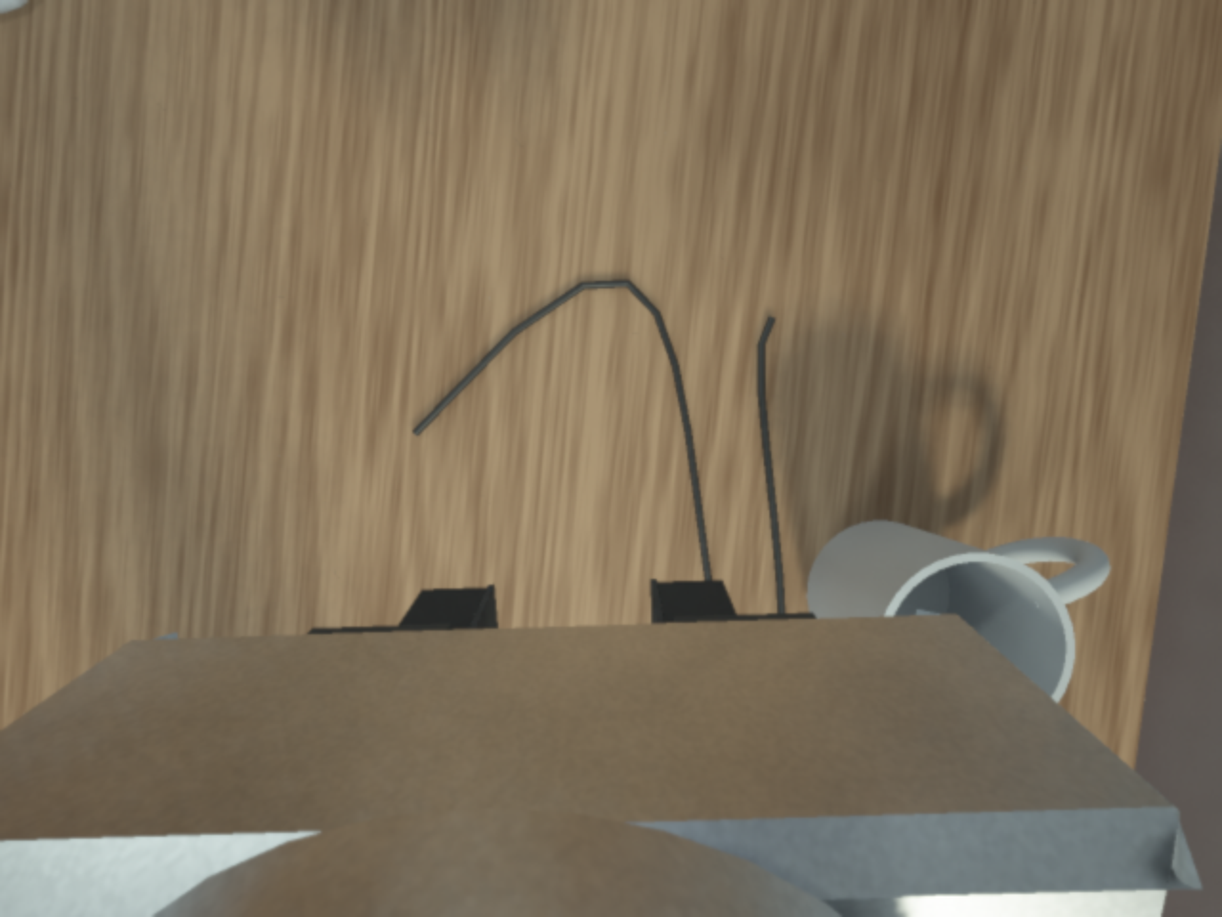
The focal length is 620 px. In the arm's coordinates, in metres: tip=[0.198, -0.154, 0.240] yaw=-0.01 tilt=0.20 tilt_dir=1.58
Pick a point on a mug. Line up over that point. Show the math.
Mug: at (970, 591)
Going straight down, the gripper lands at: (597, 522)
Gap right in the picture ~ 0.162 m
Gap up in the picture ~ -0.032 m
Picture right, in the arm's axes = (cos(yaw), sin(yaw)) = (cos(-0.01), sin(-0.01)) = (1.000, -0.010)
Picture up, in the arm's axes = (-sin(yaw), cos(yaw)) = (0.010, 1.000)
Move = gap right * picture right + gap up * picture up = 0.162 * (1.000, -0.010) + (-0.032) * (0.010, 1.000) = (0.162, -0.034) m
Target = tip + move = (0.198, -0.154) + (0.162, -0.034) = (0.360, -0.188) m
Distance to move = sqrt(0.162**2 + (-0.034)**2) = 0.166 m
Lined up already (within 0.02 m)? 0.166 >= 0.02, so no
